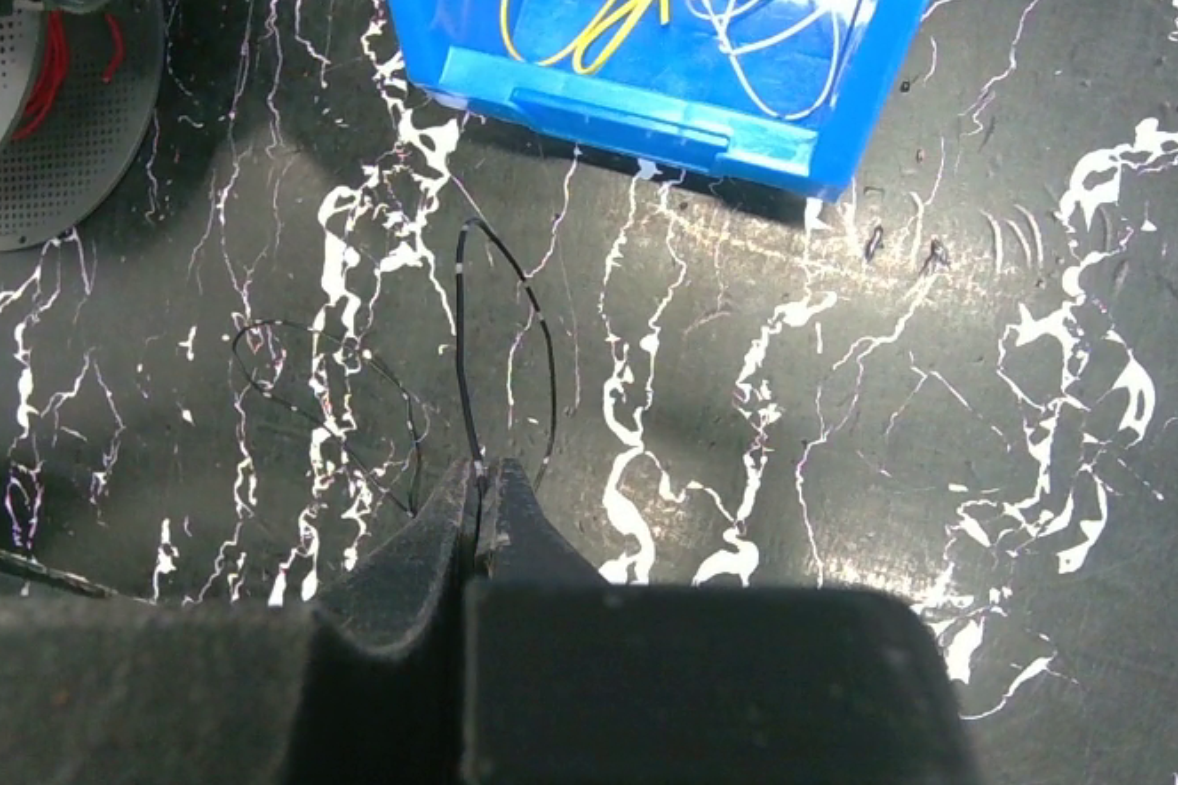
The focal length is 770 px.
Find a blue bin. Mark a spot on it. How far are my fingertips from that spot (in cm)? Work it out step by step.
Where the fingertips would meet: at (484, 476), depth ≈ 14.9 cm
Blue bin: at (663, 109), depth ≈ 24.8 cm
Forward = object depth - fingertip depth = 24.8 - 14.9 = 9.9 cm
Right of the fingertips ≈ 5.2 cm
Down from the fingertips ≈ -10.6 cm
Total distance = √(forward² + right² + down²) = √(9.9² + 5.2² + (-10.6)²) = 15.4 cm
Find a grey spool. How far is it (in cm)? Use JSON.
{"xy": [55, 171], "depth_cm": 37.2}
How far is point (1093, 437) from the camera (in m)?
0.27
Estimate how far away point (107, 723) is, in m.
0.03
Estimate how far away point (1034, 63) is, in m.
0.27
